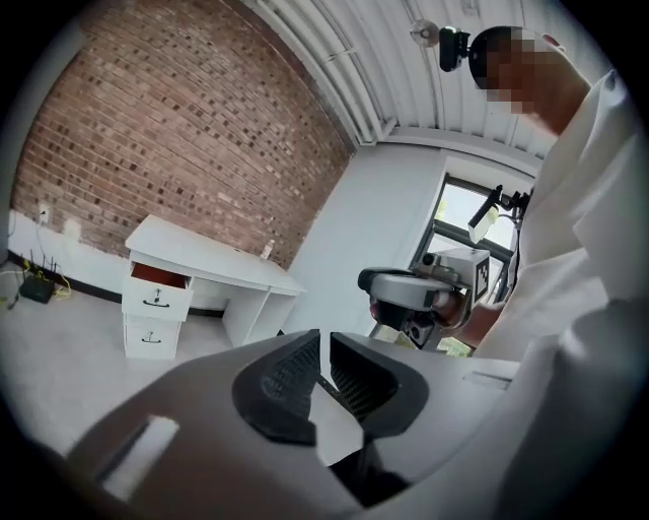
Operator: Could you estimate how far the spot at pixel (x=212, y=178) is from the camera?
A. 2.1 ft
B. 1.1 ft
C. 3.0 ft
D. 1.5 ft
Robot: C. 3.0 ft
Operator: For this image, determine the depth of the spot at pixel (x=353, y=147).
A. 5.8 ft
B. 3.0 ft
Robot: A. 5.8 ft
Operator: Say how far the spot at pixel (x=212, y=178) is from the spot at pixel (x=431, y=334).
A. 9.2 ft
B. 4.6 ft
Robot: B. 4.6 ft
